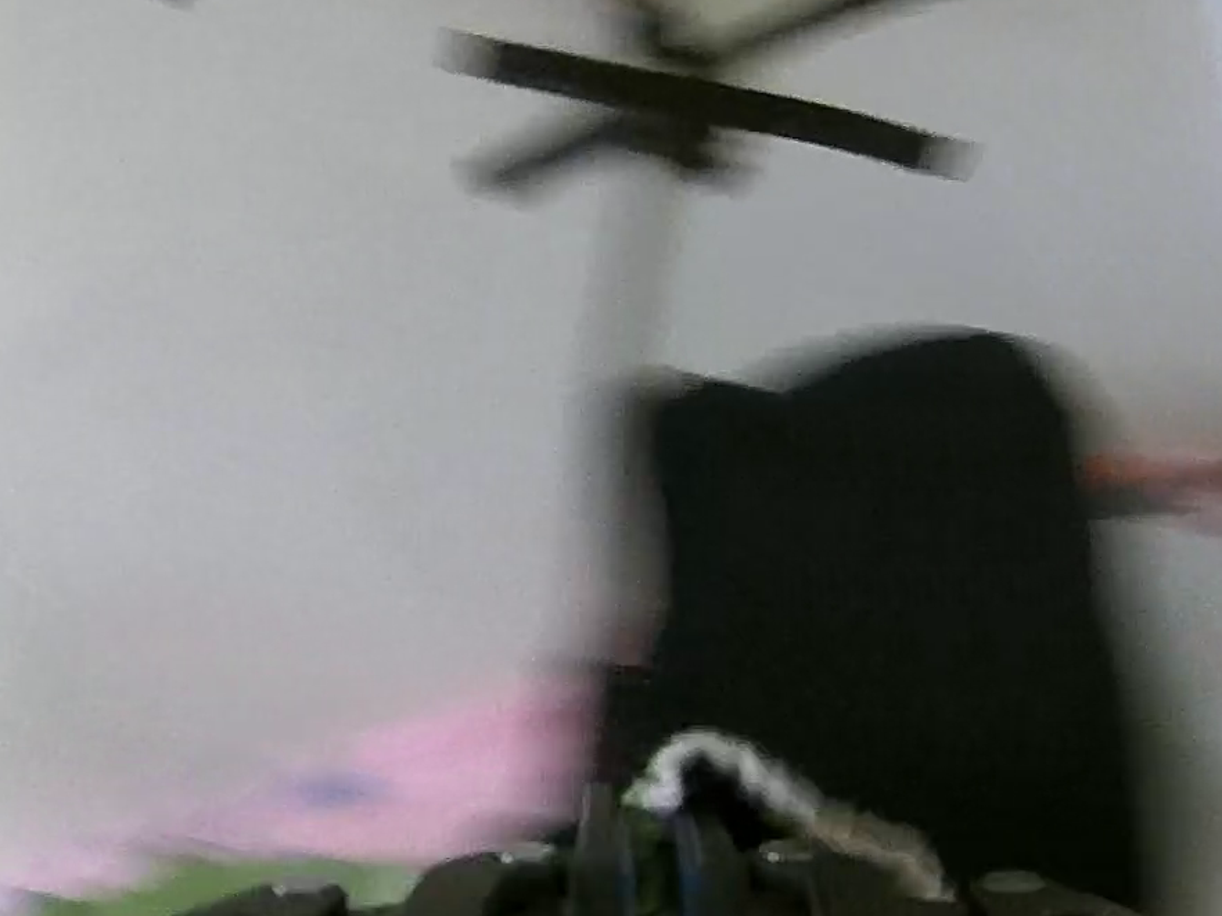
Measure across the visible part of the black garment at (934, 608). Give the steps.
Actual span ≈ 12.3 cm
Edges: (666, 586), (1104, 623)
Apparent span = √((1104 - 666)² + (623 - 586)²) = 440 px
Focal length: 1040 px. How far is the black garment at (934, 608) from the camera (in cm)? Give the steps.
Depth = focal length × actual span / apparent span = 1040 × 12.3 / 440 = 29.1 cm
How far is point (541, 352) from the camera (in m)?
0.42
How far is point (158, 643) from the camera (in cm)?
50.1
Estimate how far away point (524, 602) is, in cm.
47.3
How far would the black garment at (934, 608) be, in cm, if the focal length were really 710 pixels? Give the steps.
Depth = focal length × actual span / apparent span = 710 × 12.3 / 440 = 19.8 cm
